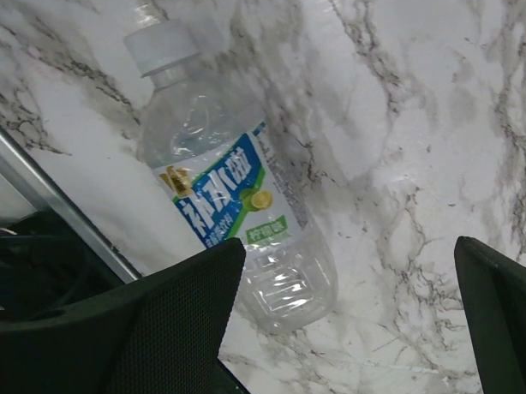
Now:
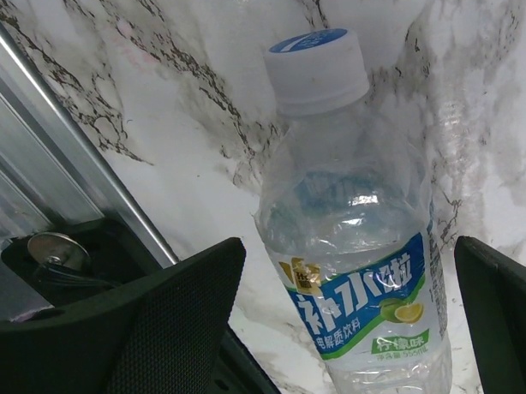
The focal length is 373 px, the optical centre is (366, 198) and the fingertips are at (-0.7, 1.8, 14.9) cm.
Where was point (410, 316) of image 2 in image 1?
[263, 203]
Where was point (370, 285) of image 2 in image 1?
[226, 180]
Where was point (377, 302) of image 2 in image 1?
[237, 196]
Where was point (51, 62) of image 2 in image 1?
out of view
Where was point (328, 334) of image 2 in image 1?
[211, 231]
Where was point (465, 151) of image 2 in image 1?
[299, 103]
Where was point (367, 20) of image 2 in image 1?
[201, 21]
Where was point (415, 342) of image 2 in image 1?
[276, 227]
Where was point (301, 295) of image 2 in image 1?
[182, 200]
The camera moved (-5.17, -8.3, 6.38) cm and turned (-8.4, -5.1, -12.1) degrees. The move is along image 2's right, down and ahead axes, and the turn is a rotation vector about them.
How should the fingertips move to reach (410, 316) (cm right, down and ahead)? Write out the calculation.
In image 1: (263, 203)
Lens distortion: small
Without the rotation = (263, 203) rotated by (8.4, 5.1, 12.1) degrees = (304, 131)
Parallax in y = 131 − 316 = -185 px
Pixels from centre = 131 − 198 = -67 px
Depth = (focal length × move down − pixels from centre × move ahead) ÷ parallax = (373 × (-8.3) − (-67) × 6.38) ÷ (-185) = (-3095.9 − (-427.46)) ÷ (-185) = -2668.44 ÷ (-185) = 14.4 cm
Right of the camera = (x − centre x) × depth ÷ focal length = (410 − 366) × 14.4 ÷ 373 = 1.7 cm
Down from the camera = (y − centre y) × depth ÷ focal length = (316 − 198) × 14.4 ÷ 373 = 4.6 cm
Offset = (right, down, depth) − fingertips = (1.7, 4.6, 14.4) − (-0.7, 1.8, 14.9) = (2.4, 2.8, -0.5) cm
Between the fingers? maybe
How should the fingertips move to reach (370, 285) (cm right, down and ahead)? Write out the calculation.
In image 1: (226, 180)
Lens distortion: small
Without the rotation = (226, 180) rotated by (8.4, 5.1, 12.1) degrees = (272, 100)
Parallax in y = 100 − 285 = -185 px
Pixels from centre = 100 − 198 = -98 px
Depth = (focal length × move down − pixels from centre × move ahead) ÷ parallax = (373 × (-8.3) − (-98) × 6.38) ÷ (-185) = (-3095.9 − (-625.24)) ÷ (-185) = -2470.66 ÷ (-185) = 13.4 cm
Right of the camera = (x − centre x) × depth ÷ focal length = (370 − 366) × 13.4 ÷ 373 = 0.1 cm
Down from the camera = (y − centre y) × depth ÷ focal length = (285 − 198) × 13.4 ÷ 373 = 3.1 cm
Offset = (right, down, depth) − fingertips = (0.1, 3.1, 13.4) − (-0.7, 1.8, 14.9) = (0.8, 1.3, -1.5) cm
Between the fingers? yes
